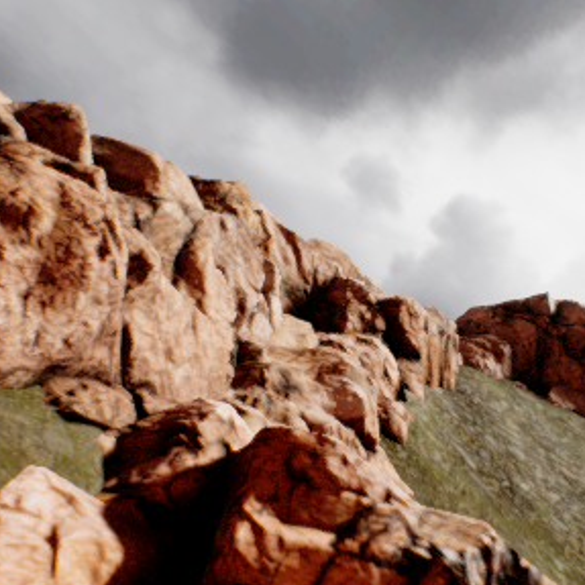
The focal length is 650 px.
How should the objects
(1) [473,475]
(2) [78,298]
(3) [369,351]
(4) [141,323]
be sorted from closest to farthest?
(2) [78,298]
(4) [141,323]
(1) [473,475]
(3) [369,351]

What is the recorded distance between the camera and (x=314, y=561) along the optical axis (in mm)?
14025

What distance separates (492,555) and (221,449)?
7828mm

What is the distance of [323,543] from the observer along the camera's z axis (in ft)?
47.1

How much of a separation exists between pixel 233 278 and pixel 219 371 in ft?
21.9

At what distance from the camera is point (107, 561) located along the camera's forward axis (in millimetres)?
14183

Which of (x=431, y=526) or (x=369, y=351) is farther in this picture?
(x=369, y=351)

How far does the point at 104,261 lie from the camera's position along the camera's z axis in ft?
61.6

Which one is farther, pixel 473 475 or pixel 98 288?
pixel 473 475

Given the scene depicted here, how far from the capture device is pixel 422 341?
45.9m

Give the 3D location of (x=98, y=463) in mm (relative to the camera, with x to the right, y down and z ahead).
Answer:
(-4646, 4335, 17088)

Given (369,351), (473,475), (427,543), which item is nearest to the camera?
(427,543)

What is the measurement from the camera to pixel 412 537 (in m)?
15.1

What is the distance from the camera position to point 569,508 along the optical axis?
127ft

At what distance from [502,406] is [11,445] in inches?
1682

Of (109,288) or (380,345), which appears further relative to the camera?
(380,345)

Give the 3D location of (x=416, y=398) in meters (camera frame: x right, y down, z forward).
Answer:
(8.48, 7.19, 42.46)

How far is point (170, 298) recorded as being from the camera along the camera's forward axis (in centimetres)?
2280

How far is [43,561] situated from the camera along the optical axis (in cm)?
1312

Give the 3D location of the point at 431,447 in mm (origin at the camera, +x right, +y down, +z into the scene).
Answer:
(8151, 9060, 36508)

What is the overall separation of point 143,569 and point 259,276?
18896 mm

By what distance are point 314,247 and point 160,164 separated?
2486cm

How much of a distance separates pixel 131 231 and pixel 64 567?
11.5 meters
